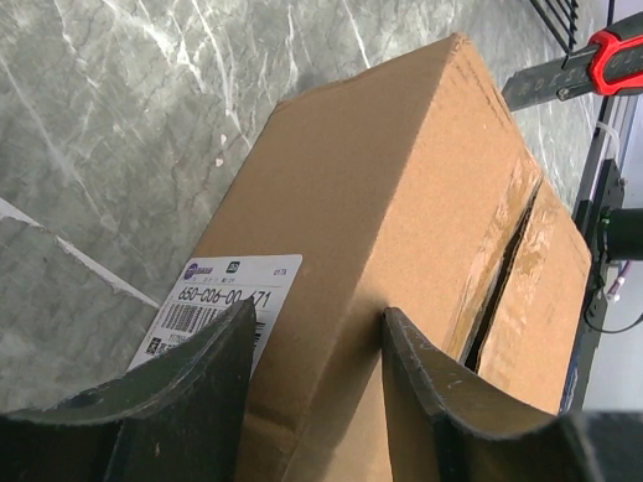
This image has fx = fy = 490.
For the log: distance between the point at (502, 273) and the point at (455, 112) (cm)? 7.1 centimeters
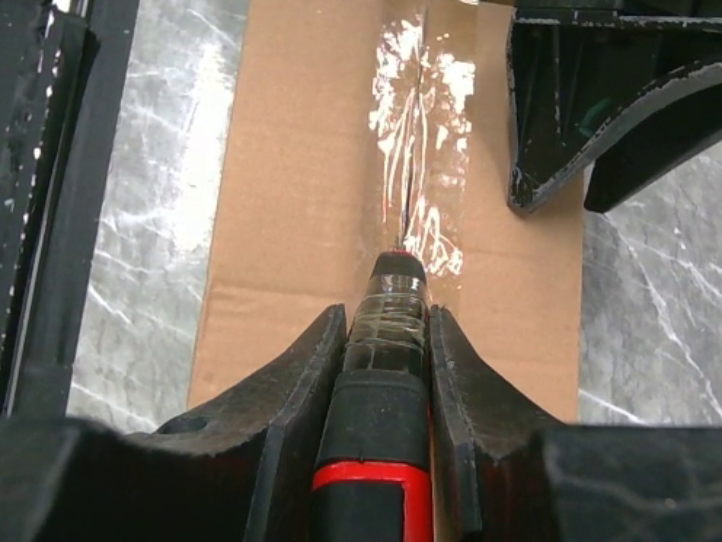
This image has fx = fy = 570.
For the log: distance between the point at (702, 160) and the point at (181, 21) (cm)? 35.8 centimeters
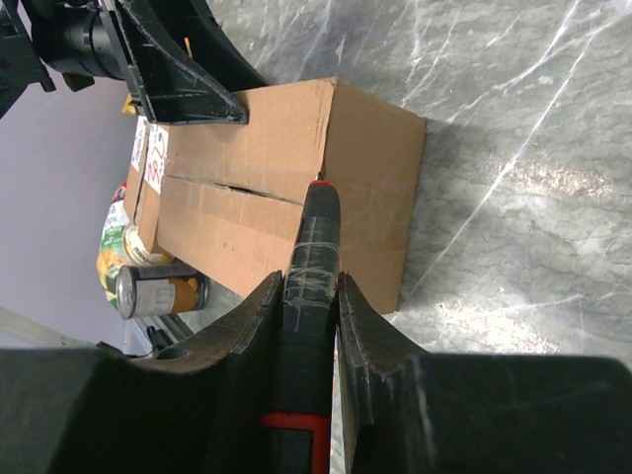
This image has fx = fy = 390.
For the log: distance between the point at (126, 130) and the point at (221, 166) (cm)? 52.7 centimeters
